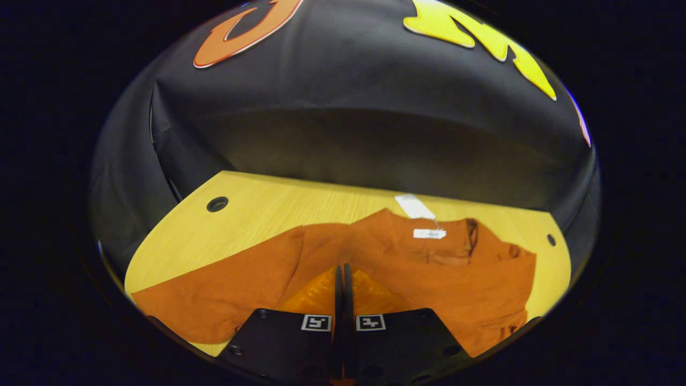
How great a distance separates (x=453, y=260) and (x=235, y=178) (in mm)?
465

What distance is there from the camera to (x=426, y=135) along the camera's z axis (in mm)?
230

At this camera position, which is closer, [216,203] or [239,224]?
[239,224]

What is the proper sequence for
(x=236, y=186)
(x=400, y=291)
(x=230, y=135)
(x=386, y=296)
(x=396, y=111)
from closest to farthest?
(x=386, y=296), (x=400, y=291), (x=396, y=111), (x=230, y=135), (x=236, y=186)

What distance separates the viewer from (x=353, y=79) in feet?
0.611

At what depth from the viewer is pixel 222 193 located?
302 mm

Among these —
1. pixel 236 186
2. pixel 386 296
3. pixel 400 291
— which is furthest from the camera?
pixel 236 186

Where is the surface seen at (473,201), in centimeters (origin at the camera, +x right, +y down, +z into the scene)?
(29.8, 1.1, 31.1)

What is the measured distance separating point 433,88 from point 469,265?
28.5 centimetres

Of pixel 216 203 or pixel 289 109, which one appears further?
pixel 216 203

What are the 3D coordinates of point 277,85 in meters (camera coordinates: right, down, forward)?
(-0.106, -0.203, 0.201)

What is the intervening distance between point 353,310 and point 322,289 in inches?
1.23

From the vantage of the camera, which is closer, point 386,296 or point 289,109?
point 386,296

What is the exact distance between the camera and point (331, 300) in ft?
0.289

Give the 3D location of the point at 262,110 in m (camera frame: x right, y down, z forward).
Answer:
(-0.140, -0.170, 0.234)

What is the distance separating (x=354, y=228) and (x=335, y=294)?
0.147 m

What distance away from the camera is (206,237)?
7.93 inches

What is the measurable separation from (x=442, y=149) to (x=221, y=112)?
40.5cm

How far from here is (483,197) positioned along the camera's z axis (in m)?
0.294

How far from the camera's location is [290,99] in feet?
0.730

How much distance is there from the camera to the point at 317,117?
9.52 inches

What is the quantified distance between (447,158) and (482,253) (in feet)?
0.622

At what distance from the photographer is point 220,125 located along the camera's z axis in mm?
245
